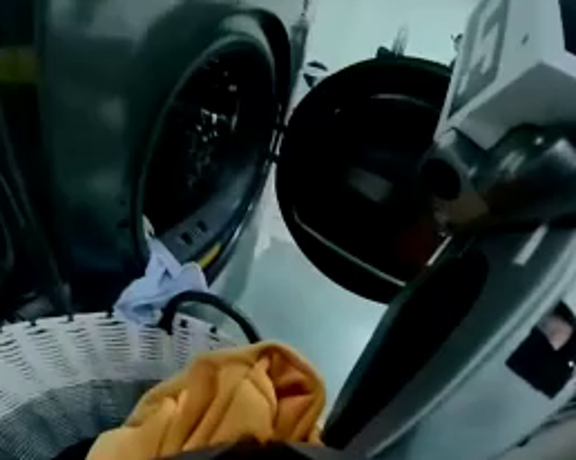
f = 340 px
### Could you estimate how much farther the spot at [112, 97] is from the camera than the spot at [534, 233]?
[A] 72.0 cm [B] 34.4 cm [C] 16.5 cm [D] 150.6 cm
C

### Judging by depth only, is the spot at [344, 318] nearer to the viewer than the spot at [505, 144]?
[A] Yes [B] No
B

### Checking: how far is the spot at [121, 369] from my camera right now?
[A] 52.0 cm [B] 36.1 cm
B

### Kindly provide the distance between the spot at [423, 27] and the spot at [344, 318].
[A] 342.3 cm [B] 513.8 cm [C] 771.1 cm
B

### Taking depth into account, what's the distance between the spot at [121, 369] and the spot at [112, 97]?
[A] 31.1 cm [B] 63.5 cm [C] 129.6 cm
A

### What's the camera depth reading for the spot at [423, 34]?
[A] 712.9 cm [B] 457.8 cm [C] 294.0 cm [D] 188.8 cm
B

